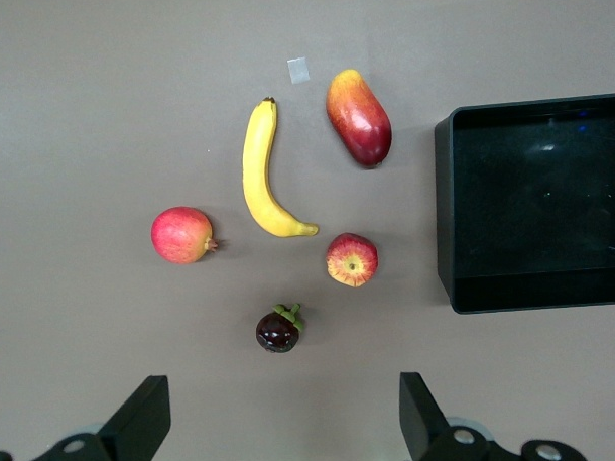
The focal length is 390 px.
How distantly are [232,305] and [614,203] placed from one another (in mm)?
555

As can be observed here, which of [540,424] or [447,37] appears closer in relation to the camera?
[447,37]

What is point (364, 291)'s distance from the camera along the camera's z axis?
22.46 inches

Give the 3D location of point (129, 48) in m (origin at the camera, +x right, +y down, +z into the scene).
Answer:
(-0.234, -0.238, 0.515)

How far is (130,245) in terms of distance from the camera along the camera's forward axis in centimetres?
57.4

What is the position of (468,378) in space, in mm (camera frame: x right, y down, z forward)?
(247, 228, 592)

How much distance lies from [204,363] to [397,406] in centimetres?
31.2

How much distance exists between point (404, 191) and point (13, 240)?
577 millimetres

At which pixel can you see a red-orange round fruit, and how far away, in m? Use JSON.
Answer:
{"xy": [182, 236], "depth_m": 0.499}

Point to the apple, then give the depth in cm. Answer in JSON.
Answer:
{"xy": [351, 259], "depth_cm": 49.9}

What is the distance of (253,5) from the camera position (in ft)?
1.626

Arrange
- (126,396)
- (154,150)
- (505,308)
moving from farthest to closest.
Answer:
(126,396), (154,150), (505,308)

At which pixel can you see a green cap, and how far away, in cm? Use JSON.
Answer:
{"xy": [284, 312], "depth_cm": 55.6}

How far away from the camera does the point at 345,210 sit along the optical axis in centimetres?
54.6

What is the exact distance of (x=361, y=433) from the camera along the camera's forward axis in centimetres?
62.3

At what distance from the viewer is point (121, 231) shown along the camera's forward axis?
570 mm

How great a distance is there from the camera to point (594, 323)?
0.563 metres

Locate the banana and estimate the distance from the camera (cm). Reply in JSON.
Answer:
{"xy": [259, 182], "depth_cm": 50.7}

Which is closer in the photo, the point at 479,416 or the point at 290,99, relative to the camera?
the point at 290,99

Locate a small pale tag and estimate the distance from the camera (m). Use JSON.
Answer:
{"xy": [299, 71], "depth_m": 0.510}

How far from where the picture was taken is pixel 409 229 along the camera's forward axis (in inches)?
21.57

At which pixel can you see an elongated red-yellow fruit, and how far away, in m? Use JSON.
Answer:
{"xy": [359, 119], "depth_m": 0.466}

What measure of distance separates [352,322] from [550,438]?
1.224 feet
